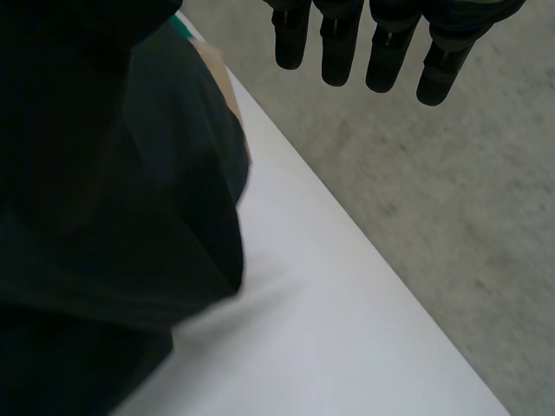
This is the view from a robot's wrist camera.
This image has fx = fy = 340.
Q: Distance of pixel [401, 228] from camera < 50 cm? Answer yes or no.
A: no
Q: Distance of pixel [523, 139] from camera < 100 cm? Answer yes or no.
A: yes
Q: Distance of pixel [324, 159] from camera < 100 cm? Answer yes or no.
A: yes
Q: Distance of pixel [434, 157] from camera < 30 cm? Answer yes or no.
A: no
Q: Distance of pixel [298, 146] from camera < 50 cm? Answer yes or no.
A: no
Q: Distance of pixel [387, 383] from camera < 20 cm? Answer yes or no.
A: no
